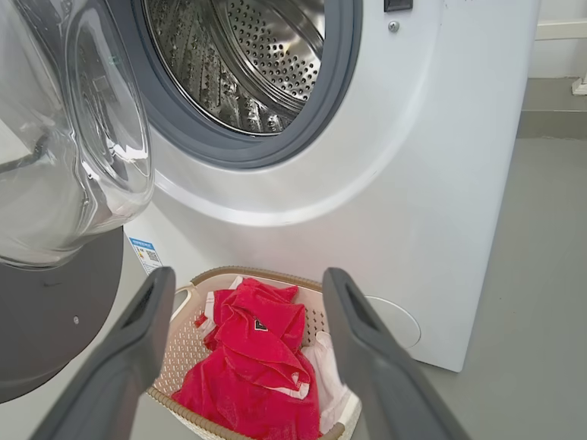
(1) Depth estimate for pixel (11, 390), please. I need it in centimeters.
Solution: Approximately 21.8 cm.
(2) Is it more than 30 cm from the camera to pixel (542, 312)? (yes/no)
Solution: Yes
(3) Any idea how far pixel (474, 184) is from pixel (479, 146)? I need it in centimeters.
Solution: That's roughly 3.6 cm.
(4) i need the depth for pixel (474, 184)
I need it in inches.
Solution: About 14.3 in from the camera.
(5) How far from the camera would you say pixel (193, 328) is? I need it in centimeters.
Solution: Approximately 55.8 cm.
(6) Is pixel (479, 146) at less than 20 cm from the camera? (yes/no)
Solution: No
